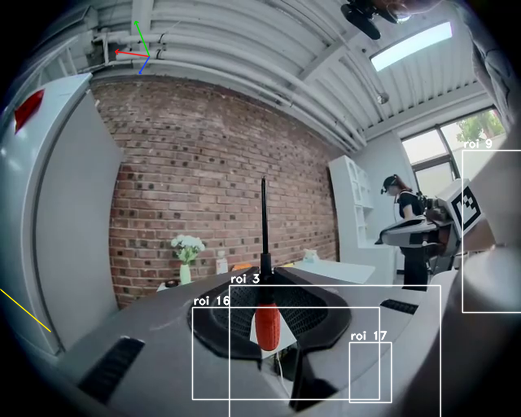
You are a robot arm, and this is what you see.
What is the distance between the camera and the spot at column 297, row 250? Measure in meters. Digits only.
1.093
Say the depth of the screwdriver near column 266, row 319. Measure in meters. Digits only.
0.089
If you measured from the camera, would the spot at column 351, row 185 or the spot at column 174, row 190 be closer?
spot at column 174, row 190
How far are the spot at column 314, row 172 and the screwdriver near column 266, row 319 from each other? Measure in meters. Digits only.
1.581
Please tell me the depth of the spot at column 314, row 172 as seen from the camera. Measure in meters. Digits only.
1.438
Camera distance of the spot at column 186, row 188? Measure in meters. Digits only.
0.712
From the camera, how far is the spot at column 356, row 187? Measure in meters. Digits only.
1.362
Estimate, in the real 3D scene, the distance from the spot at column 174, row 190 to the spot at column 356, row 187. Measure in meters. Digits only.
1.885
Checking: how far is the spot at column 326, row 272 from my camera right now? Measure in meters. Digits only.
0.704
